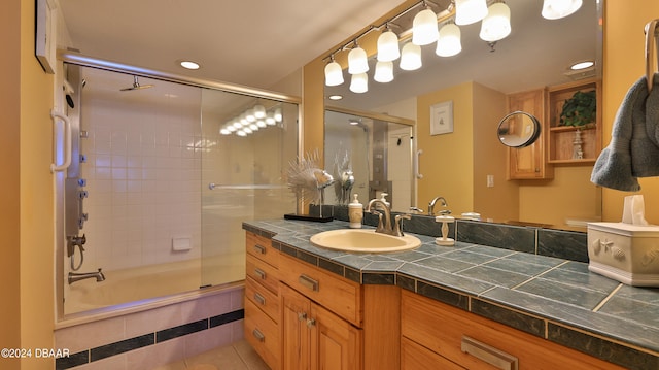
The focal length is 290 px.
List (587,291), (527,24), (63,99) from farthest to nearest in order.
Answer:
(63,99), (527,24), (587,291)

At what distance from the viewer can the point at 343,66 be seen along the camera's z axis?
2020 millimetres

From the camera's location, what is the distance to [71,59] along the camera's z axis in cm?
156

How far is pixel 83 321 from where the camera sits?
1.53 meters

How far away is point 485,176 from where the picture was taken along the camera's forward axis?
1275mm

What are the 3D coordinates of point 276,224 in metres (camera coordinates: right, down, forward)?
(-0.34, 0.25, 1.82)

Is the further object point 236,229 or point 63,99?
point 236,229

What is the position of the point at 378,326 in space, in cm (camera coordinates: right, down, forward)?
(15, 43, 87)

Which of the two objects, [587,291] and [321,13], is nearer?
[587,291]

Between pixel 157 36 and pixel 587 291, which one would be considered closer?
pixel 587 291

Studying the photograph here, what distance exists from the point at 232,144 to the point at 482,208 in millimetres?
2512

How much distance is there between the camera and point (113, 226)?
259cm

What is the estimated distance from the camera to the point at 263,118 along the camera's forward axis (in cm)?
277

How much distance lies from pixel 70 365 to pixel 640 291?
7.76ft

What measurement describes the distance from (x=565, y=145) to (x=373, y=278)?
88cm

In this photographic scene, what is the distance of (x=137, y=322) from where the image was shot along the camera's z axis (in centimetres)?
167

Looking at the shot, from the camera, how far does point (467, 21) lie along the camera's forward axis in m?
1.24

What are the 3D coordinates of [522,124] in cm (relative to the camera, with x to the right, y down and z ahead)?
(78, -25, 115)

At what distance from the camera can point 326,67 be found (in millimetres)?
2006

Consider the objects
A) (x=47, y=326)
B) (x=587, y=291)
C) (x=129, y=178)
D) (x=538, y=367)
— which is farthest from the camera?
(x=129, y=178)

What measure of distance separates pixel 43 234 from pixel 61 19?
4.13 feet

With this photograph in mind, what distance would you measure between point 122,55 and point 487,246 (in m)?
2.80

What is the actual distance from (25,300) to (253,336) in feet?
3.45
